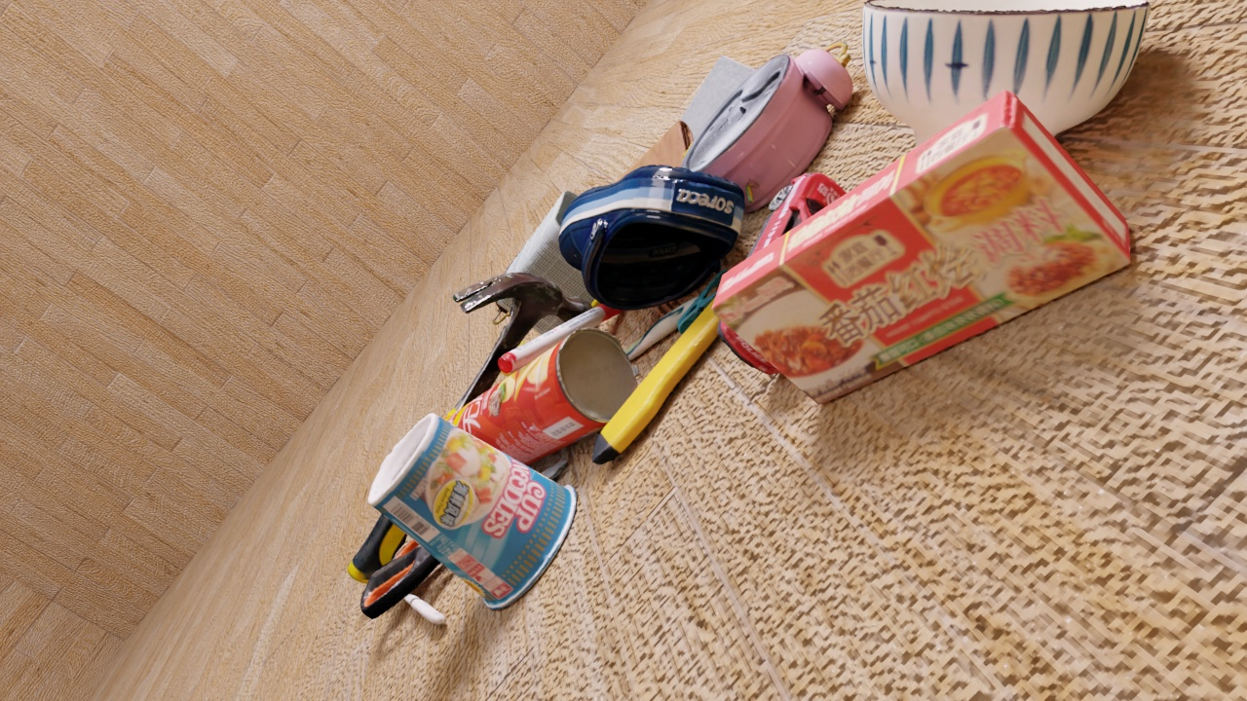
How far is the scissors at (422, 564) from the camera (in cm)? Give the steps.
Edge pixels: (363, 613), (562, 455)
Physical span across the line of sight ~ 20.2 cm
Span in pixels = sqrt((562 - 363)**2 + (613 - 455)**2) = 254 px
Focal length ~ 890 px
Distance from the camera = focal length * physical span / span in pixels = 890 * 20.2 / 254 = 70.8 cm
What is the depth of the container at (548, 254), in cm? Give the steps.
Edge pixels: (566, 191), (586, 310)
Physical span across the line of sight ~ 11.9 cm
Span in pixels = sqrt((586 - 566)**2 + (310 - 191)**2) = 121 px
Distance from the camera = focal length * physical span / span in pixels = 890 * 11.9 / 121 = 87.5 cm
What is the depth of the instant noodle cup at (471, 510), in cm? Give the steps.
Edge pixels: (401, 438), (550, 563)
Physical span across the line of sight ~ 12.8 cm
Span in pixels = sqrt((550 - 401)**2 + (563 - 438)**2) = 194 px
Distance from the camera = focal length * physical span / span in pixels = 890 * 12.8 / 194 = 58.7 cm
